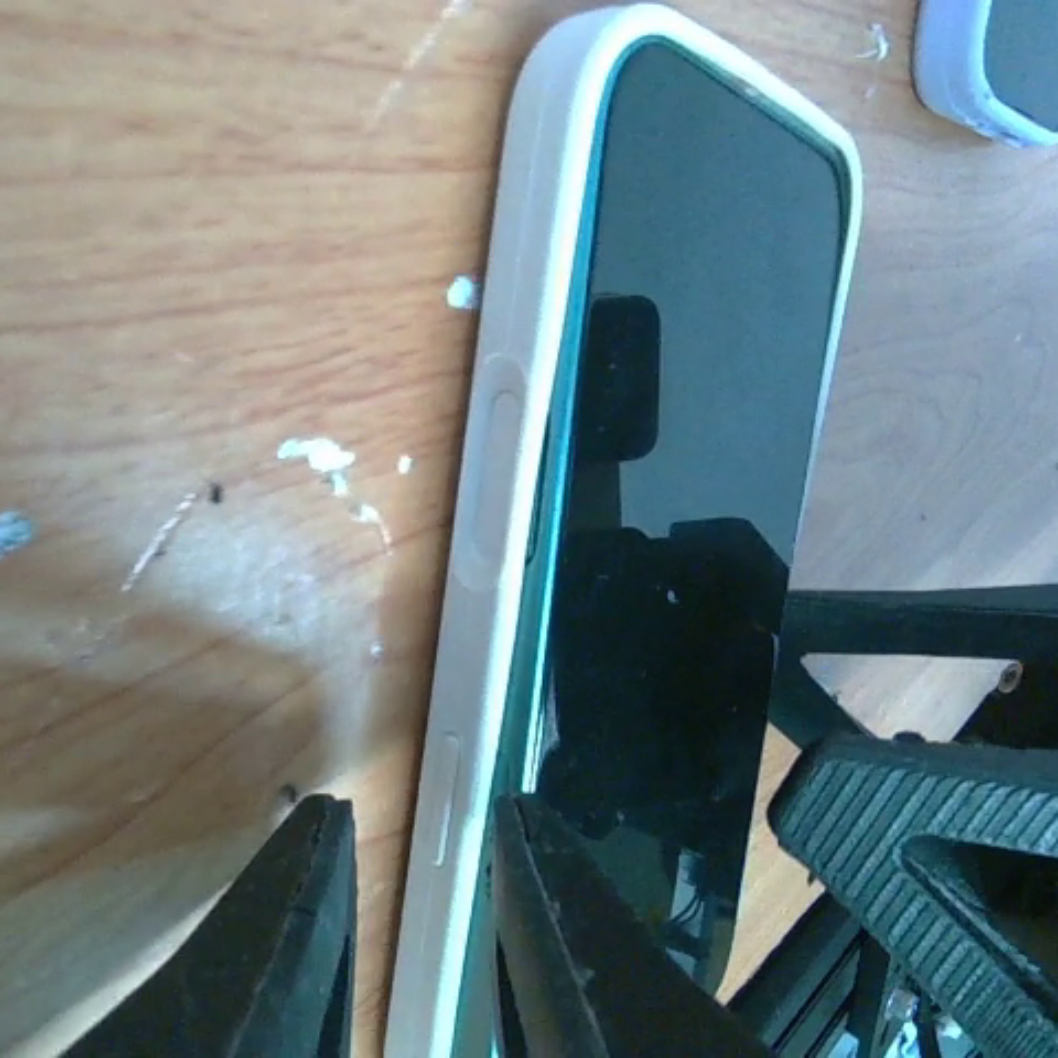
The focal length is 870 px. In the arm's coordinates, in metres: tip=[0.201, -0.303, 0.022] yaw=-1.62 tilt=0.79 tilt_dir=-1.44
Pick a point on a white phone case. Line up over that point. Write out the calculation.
White phone case: at (554, 120)
Going straight down, the gripper lands at: (342, 793)
Offset right in the image ~ 0.023 m
Offset up in the image ~ 0.075 m
Image right, in the arm's axes = (cos(yaw), sin(yaw)) = (cos(-1.62), sin(-1.62)) = (-0.049, -0.999)
Image up, in the arm's axes = (-sin(yaw), cos(yaw)) = (0.999, -0.049)
Move = offset right * image right + offset up * image up = 0.023 * (-0.049, -0.999) + 0.075 * (0.999, -0.049) = (0.074, -0.027) m
Target = tip + move = (0.201, -0.303) + (0.074, -0.027) = (0.275, -0.330) m
Length of the move = sqrt(0.074**2 + (-0.027)**2) = 0.079 m
Lined up before the move (within 0.02 m)? 0.079 >= 0.02, so no
